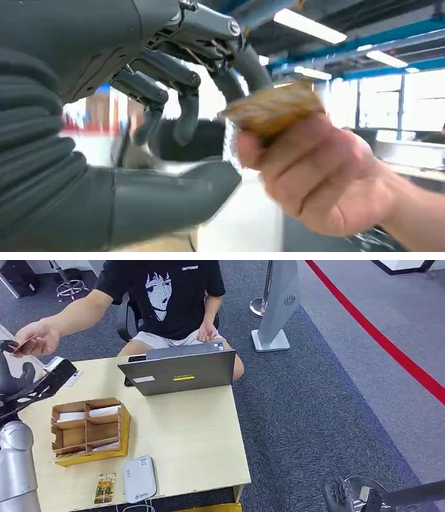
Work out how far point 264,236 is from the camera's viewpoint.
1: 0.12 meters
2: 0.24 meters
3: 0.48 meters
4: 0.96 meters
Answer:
3: 0.48 meters
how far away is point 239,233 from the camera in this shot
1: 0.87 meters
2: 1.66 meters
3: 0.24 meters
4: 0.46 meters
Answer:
4: 0.46 meters
